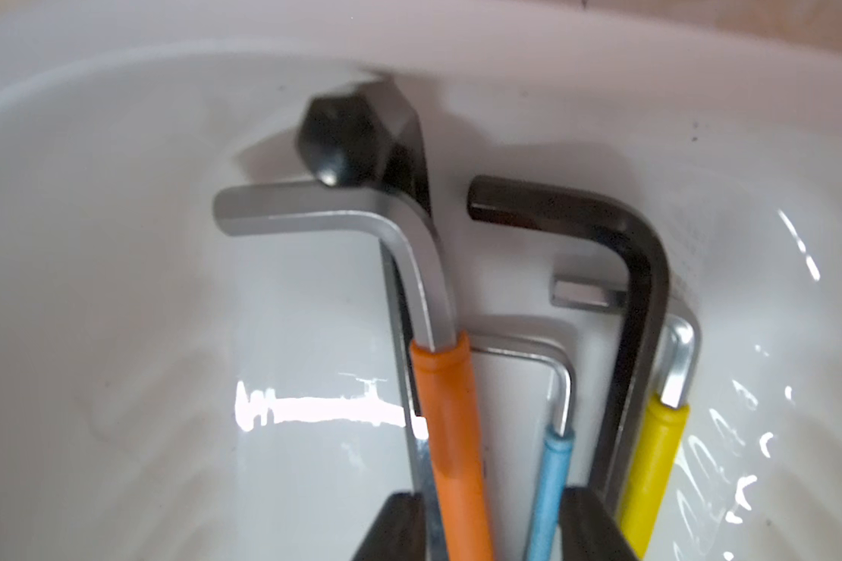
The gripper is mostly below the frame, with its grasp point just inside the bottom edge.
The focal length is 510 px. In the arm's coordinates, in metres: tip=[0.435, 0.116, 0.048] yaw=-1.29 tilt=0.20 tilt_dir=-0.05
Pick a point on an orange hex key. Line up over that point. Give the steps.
Orange hex key: pixel (452, 424)
Where the gripper would land: (480, 481)
Gap right in the image ≈ -0.005 m
Gap up in the image ≈ 0.014 m
Image right, in the arm's axes = (cos(yaw), sin(yaw)) = (cos(-1.29), sin(-1.29)) = (0.277, -0.961)
Image up, in the arm's axes = (-sin(yaw), cos(yaw)) = (0.961, 0.277)
Move = gap right * image right + gap up * image up = -0.005 * (0.277, -0.961) + 0.014 * (0.961, 0.277) = (0.012, 0.009) m
New position = tip + move = (0.435, 0.116) + (0.012, 0.009) = (0.447, 0.125) m
Distance to move = sqrt(0.012^2 + 0.009^2) = 0.015 m
Lined up before the move (within 0.02 m)? 0.015 < 0.02, so yes
